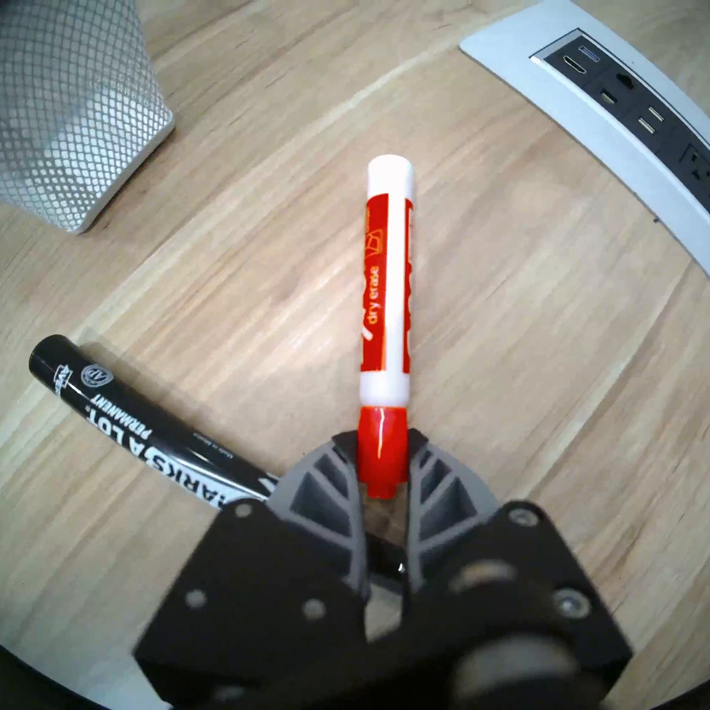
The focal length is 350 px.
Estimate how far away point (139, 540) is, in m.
0.112
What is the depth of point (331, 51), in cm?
15.4
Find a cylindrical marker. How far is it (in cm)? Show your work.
Pixel: (386, 297)
Edge pixels: (381, 499), (389, 155)
Span in pixels = sqrt((389 - 381)^2 + (499 - 155)^2) = 344 px
True span: about 11.7 cm
Depth = focal length * true span / span in pixels = 350 * 11.7 / 344 = 11.9 cm
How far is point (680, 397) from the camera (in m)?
0.135
